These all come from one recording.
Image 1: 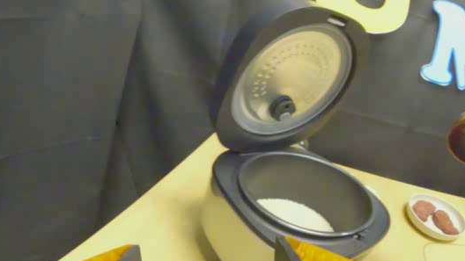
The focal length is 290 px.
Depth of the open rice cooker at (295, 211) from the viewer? 0.485 m
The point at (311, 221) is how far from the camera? 0.470 m
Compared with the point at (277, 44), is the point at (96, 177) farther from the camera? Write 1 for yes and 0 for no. 1
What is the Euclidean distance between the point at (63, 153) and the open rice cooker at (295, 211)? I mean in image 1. 0.652 m
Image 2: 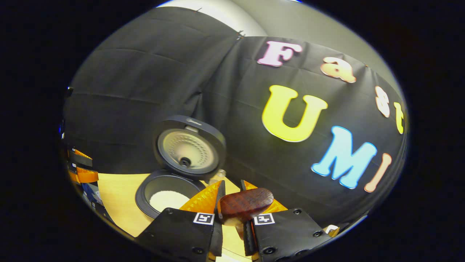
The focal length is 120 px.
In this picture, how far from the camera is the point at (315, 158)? 0.191 m
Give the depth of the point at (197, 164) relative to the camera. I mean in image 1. 0.710 m
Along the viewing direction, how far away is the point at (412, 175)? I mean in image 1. 0.845 m
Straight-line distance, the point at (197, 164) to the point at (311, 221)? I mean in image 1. 0.346 m
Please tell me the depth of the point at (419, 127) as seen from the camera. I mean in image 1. 0.787 m
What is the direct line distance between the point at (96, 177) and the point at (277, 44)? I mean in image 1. 0.796 m
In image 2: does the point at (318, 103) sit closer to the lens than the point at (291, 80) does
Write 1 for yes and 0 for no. 1
